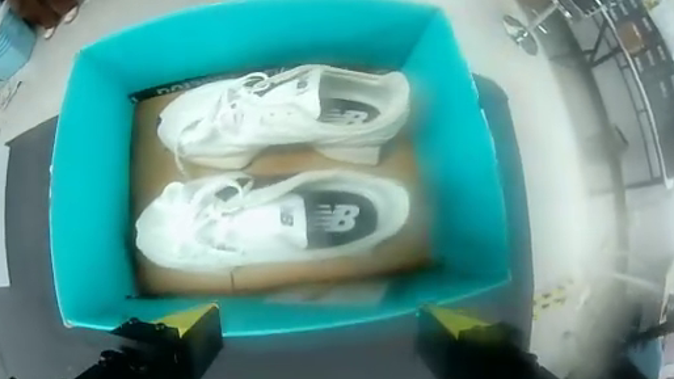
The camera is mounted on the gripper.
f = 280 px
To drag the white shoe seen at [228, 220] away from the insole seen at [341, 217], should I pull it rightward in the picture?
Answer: no
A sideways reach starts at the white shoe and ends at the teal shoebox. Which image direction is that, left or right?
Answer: right
